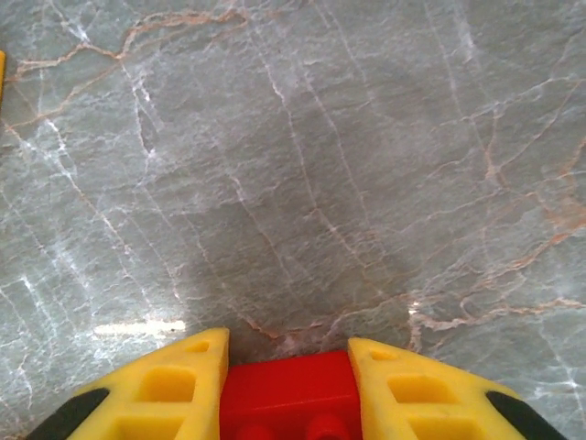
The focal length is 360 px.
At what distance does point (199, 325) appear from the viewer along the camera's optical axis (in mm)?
94

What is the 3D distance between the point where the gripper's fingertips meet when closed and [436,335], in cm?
3.6

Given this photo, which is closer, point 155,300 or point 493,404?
point 493,404

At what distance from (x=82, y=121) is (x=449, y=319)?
104mm

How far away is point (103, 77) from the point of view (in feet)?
0.275

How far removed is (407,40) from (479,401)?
0.075 m

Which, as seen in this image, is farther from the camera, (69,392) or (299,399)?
(69,392)

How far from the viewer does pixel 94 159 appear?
0.087 meters

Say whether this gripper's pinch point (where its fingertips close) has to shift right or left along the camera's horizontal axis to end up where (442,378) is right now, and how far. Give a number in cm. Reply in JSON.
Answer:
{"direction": "right", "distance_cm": 2.8}

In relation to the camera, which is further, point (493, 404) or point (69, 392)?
point (69, 392)

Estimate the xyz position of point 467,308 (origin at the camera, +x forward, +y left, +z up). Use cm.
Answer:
(9.2, -4.4, -2.4)

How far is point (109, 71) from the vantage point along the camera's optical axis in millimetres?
84

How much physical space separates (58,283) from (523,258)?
0.120 meters

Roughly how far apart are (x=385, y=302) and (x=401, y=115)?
47 mm

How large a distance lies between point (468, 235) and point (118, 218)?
88mm

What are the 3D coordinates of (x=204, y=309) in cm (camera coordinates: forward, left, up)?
(9.3, 2.4, -2.4)

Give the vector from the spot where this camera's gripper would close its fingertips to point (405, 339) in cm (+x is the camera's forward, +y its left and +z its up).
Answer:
(0.1, -2.8, 0.3)

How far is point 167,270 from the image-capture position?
0.300 ft

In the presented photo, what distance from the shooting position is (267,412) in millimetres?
73

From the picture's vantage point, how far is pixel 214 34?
8.2 cm

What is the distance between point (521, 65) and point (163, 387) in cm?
10.5

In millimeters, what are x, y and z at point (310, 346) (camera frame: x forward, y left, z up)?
(95, -4, -34)

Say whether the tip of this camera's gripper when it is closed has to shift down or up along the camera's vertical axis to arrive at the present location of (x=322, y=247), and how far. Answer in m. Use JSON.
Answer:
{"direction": "up", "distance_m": 0.028}

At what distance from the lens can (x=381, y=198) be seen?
8.8cm

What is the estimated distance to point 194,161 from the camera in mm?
87
